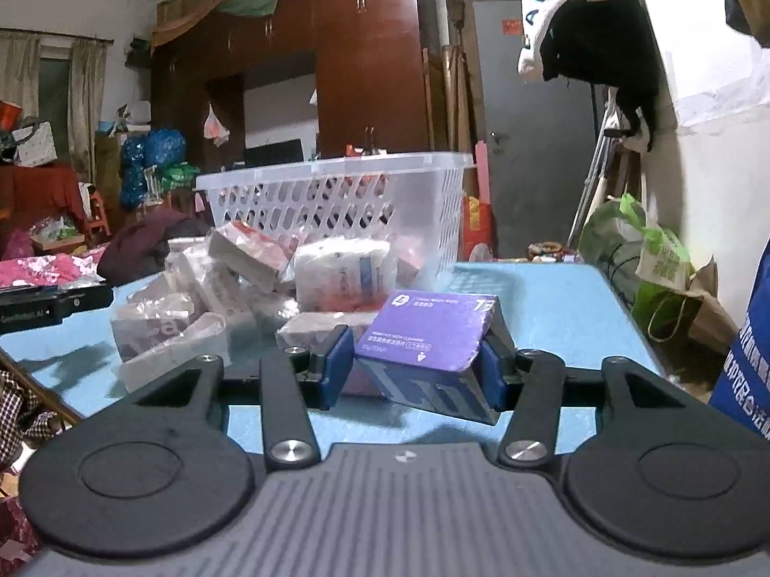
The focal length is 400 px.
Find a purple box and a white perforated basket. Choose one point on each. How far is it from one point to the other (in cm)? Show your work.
Purple box: at (420, 346), depth ~ 12.7 cm
White perforated basket: at (399, 199), depth ~ 32.6 cm
Offset across the image ~ 6.9 cm
Depth offset = 32.6 - 12.7 = 19.9 cm
Distance = sqrt(offset across the image**2 + depth offset**2) = sqrt(6.9**2 + 19.9**2) = 21.1 cm
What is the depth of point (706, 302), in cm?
51.9
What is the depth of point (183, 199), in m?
2.85
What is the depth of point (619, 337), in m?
0.25
